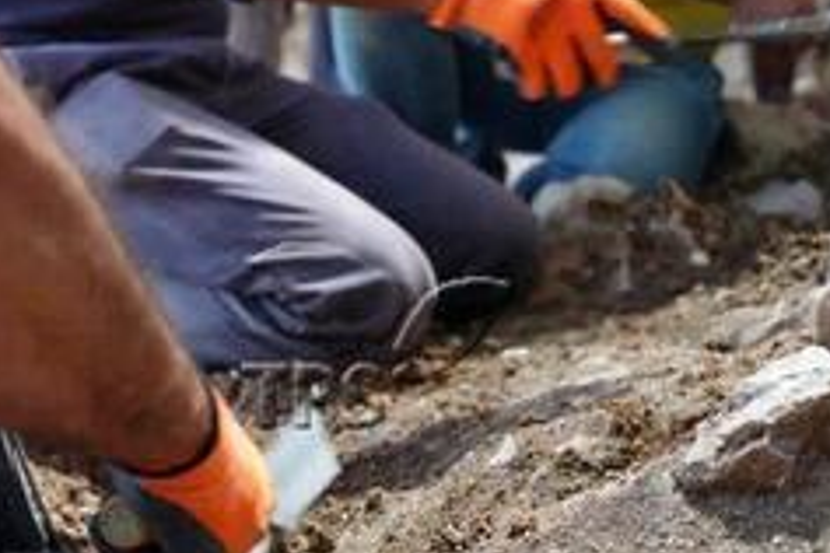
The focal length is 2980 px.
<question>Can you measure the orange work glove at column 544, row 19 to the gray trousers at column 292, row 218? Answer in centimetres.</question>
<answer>~32.6 cm</answer>
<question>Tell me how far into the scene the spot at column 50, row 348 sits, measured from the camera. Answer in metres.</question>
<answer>~1.943 m</answer>
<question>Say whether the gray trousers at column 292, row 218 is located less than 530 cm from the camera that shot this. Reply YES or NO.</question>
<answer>YES</answer>
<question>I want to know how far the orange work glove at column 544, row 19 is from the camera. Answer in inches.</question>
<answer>~118.6 in</answer>
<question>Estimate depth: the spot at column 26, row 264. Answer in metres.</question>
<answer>~1.913 m</answer>
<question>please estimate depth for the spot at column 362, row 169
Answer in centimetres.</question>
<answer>~328.5 cm</answer>
